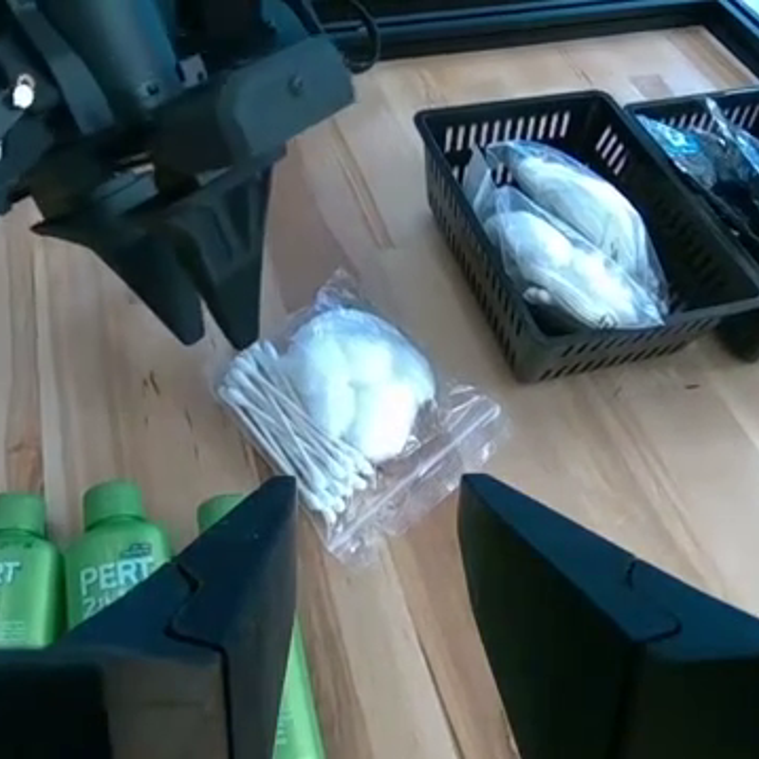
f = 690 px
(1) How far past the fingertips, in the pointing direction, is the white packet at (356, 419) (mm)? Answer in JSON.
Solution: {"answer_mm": 170}
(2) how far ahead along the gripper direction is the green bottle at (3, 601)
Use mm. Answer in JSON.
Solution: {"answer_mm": 95}
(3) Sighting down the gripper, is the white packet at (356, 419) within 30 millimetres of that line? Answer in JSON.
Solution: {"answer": false}
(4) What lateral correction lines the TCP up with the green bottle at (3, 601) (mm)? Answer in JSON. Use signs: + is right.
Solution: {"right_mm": -121}
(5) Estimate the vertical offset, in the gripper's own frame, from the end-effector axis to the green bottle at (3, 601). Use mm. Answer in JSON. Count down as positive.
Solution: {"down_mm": 96}
